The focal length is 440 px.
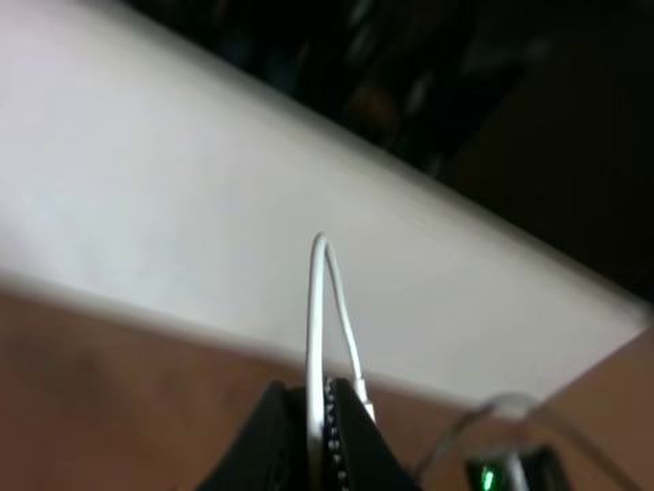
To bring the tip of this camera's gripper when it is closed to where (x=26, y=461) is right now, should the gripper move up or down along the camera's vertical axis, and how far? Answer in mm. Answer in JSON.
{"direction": "down", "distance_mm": 196}

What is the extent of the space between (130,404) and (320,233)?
0.34 meters

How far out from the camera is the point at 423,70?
64.6 cm

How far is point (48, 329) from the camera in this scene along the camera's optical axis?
1.870 feet

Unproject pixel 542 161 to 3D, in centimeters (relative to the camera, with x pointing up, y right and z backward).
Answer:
(14.5, 37.4, -78.2)

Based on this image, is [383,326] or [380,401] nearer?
[383,326]

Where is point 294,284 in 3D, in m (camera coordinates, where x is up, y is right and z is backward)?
(-0.059, -0.050, -0.673)

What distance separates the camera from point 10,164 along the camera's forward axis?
1.553 ft

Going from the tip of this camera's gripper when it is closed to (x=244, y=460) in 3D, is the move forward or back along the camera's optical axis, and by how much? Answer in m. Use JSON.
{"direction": "back", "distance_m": 0.034}

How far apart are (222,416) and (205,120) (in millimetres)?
412

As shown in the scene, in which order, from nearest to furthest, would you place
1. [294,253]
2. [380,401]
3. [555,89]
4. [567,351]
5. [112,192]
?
[112,192]
[294,253]
[555,89]
[380,401]
[567,351]

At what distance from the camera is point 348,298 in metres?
0.71

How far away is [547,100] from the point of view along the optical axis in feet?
2.35

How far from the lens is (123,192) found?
522 mm

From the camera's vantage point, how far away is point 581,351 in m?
0.95

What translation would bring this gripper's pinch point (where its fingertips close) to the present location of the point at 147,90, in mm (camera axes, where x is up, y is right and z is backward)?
(197, -184, -362)

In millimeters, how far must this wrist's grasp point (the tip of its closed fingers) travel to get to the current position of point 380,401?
820

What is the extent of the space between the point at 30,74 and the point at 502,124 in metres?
0.65

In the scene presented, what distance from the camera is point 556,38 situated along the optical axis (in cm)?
65.9

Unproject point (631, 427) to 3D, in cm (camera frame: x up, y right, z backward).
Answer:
(-36.5, 61.0, -90.5)

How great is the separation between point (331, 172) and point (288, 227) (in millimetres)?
97

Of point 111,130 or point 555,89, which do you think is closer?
point 111,130

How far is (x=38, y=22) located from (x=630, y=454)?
3.863 feet

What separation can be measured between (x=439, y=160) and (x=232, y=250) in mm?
373

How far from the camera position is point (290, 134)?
1.721ft

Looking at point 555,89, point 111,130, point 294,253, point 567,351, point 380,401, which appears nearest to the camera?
point 111,130

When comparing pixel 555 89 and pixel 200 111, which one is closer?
pixel 200 111
